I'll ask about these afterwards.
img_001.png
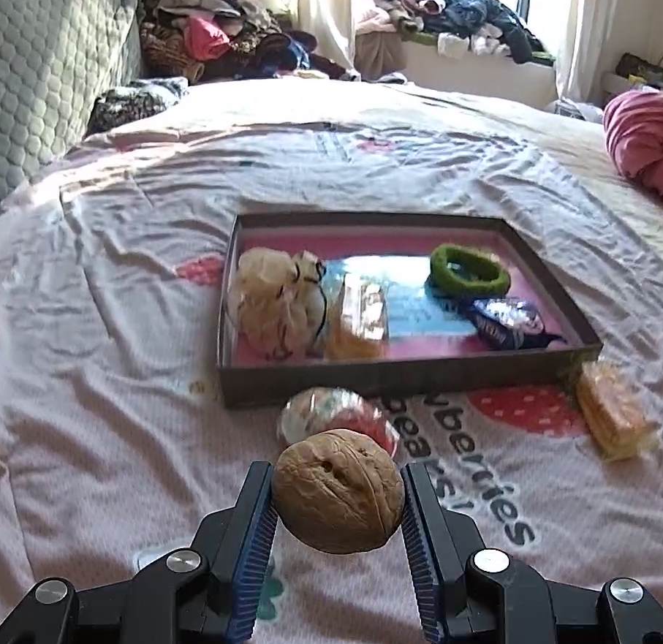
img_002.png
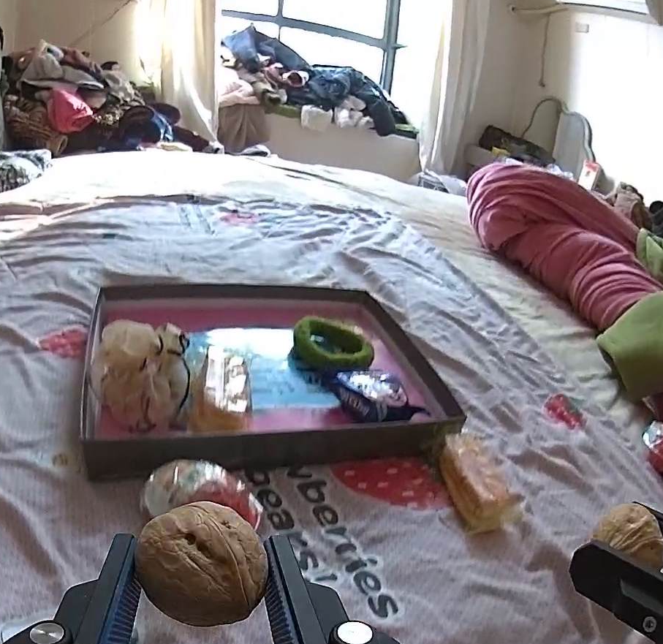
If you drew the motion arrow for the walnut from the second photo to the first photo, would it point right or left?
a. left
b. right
b.
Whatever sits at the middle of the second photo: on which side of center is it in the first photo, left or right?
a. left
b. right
b.
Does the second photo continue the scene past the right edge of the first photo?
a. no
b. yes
b.
